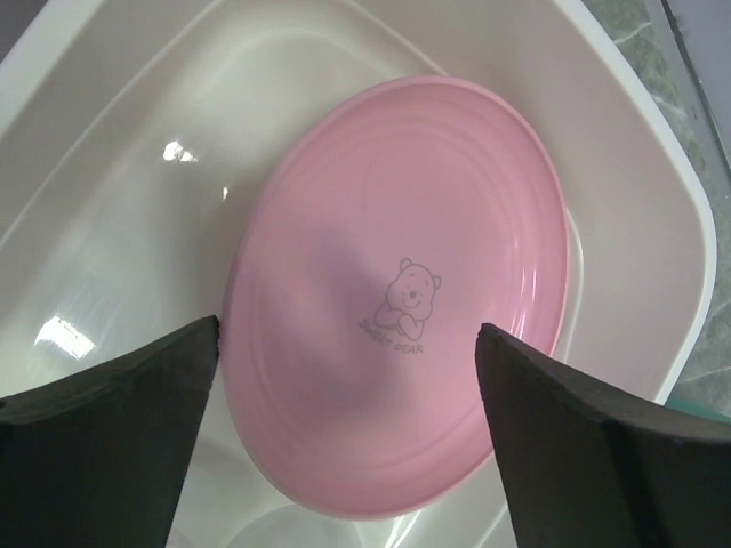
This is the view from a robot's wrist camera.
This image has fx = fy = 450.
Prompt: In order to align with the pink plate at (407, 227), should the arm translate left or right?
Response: Right.

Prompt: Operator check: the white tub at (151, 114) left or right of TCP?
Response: Left.

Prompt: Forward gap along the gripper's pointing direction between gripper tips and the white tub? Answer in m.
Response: ~0.080 m.

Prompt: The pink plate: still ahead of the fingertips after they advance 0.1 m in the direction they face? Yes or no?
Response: No.

